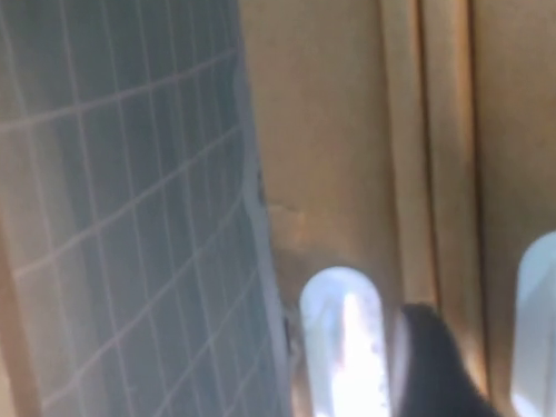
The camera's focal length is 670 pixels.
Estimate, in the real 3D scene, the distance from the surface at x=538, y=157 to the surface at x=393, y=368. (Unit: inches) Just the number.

2.0

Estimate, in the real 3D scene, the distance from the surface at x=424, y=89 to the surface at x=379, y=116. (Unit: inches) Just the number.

0.4

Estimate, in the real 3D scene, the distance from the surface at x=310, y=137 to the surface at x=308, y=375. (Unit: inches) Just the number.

2.0

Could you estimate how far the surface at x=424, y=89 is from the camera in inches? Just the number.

4.7

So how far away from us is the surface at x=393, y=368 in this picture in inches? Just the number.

5.3

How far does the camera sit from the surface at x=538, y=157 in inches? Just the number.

4.6

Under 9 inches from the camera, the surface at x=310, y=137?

yes

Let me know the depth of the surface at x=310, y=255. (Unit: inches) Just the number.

5.3

